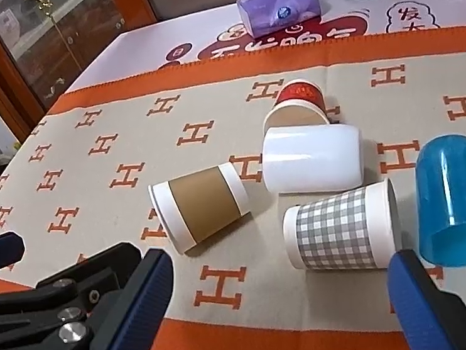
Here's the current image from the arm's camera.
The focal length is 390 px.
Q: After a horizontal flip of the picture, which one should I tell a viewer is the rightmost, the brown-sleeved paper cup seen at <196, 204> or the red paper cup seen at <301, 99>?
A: the brown-sleeved paper cup
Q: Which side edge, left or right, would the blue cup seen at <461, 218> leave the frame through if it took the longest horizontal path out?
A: left
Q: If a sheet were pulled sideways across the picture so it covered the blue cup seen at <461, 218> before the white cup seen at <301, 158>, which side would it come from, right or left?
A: right
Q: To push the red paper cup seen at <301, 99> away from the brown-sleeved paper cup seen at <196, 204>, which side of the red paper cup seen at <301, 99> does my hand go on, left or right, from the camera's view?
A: left
